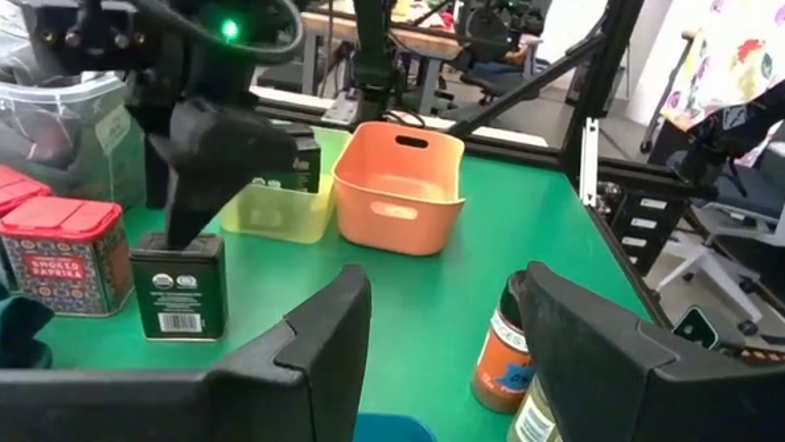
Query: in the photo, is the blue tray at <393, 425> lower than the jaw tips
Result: Yes.
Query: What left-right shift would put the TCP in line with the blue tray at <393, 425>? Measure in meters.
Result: Roughly 0.017 metres to the left.
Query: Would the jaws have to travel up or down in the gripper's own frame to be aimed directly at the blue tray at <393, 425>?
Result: To aim directly at the blue tray at <393, 425>, the end effector must shift, in its own frame, down.
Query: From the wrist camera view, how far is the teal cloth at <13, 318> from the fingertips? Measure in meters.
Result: Distance is 0.294 metres.
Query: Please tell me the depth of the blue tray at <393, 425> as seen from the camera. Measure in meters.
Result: The camera is 0.237 metres from the blue tray at <393, 425>.
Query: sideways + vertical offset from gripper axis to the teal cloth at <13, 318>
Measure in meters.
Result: The sideways and vertical offset from the gripper's axis to the teal cloth at <13, 318> is 0.250 metres to the left and 0.094 metres down.
